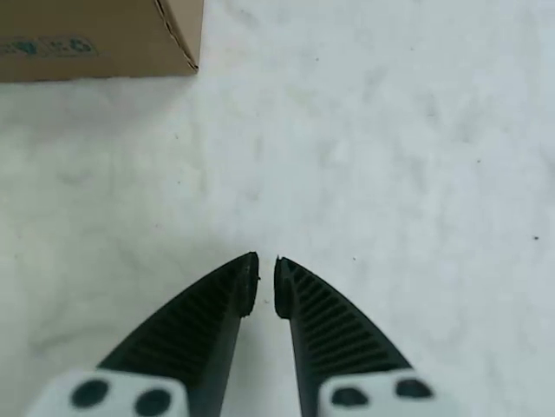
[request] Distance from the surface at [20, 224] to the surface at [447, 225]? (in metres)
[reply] 0.182 m
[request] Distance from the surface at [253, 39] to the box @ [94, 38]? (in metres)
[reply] 0.070 m
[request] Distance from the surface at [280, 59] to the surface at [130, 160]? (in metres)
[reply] 0.083 m
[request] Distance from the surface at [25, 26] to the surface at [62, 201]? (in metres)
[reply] 0.070 m
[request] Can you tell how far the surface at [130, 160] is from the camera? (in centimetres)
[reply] 17.4 cm
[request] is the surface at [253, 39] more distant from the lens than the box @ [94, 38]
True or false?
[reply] true
